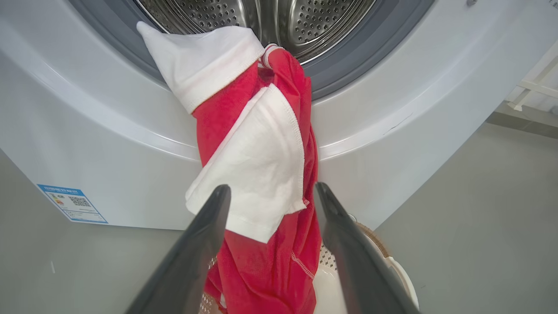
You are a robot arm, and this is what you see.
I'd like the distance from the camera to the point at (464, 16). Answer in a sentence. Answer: From where the picture was taken, the point at (464, 16) is about 17.4 cm away.
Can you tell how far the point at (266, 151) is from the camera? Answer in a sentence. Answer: The point at (266, 151) has a depth from the camera of 18.7 cm.
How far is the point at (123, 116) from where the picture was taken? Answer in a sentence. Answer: In this image, the depth of the point at (123, 116) is roughly 23.6 cm.
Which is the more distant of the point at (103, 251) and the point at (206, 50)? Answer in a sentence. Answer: Ranking the point at (103, 251) and the point at (206, 50) by depth, the farther comes out as the point at (103, 251).
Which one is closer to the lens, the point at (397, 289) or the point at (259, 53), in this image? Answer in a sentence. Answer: Looking at the point at (397, 289) and the point at (259, 53), the camera sits closer to the point at (397, 289).
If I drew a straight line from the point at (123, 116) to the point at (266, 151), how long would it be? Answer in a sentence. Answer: Between the point at (123, 116) and the point at (266, 151), the distance is 17.7 cm.
